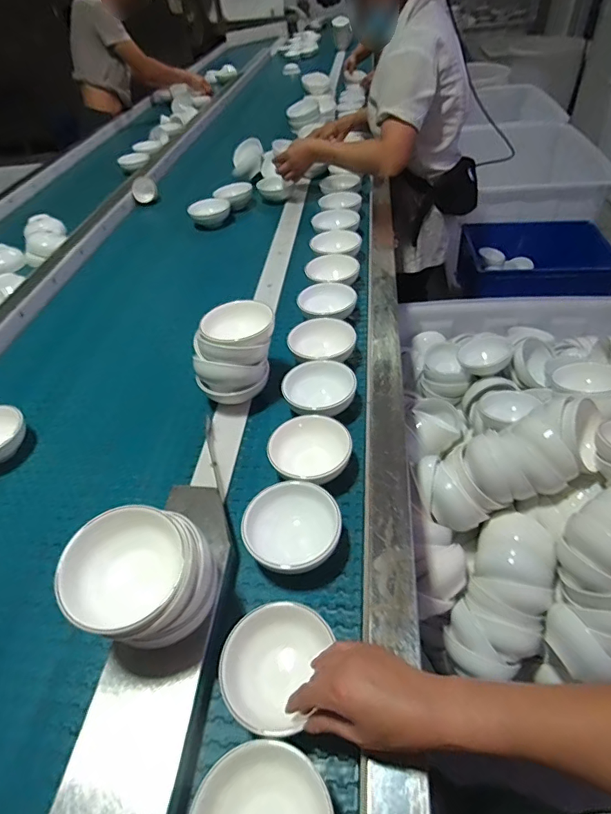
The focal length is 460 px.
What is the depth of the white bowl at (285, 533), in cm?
57.4
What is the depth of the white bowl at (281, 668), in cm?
45.8
